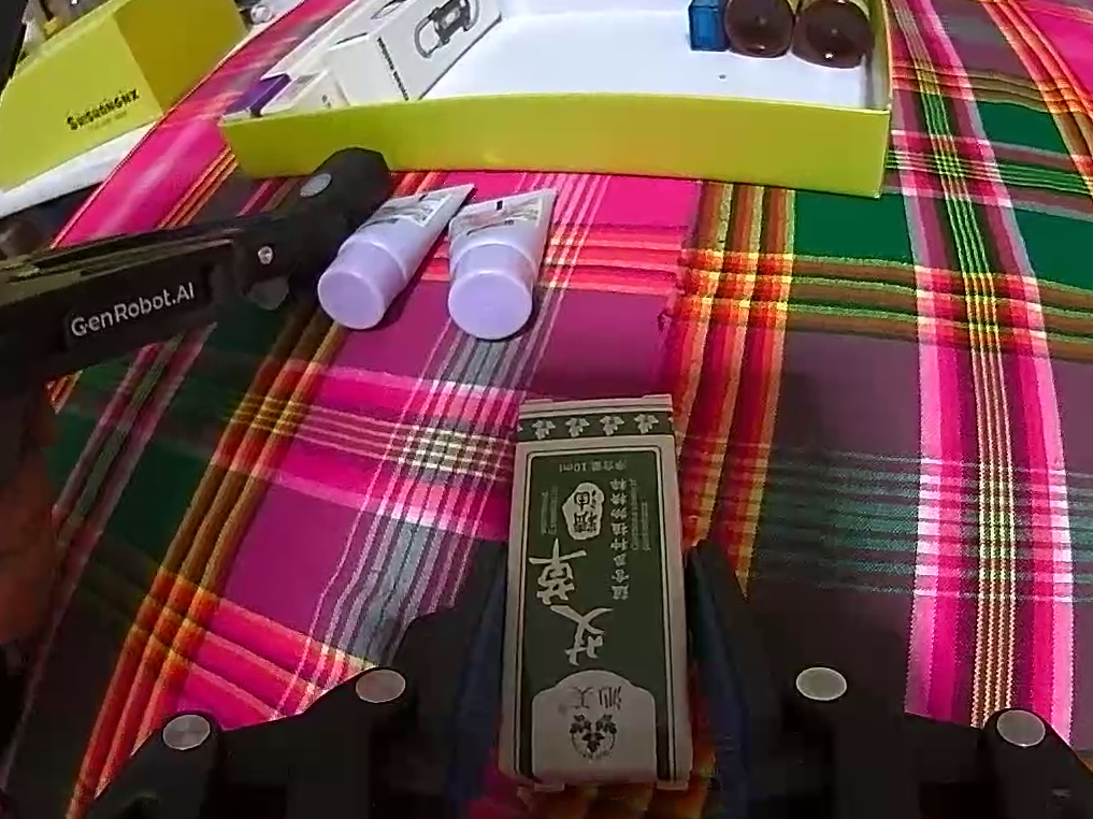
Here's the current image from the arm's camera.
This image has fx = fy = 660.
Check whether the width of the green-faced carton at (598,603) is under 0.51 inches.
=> No
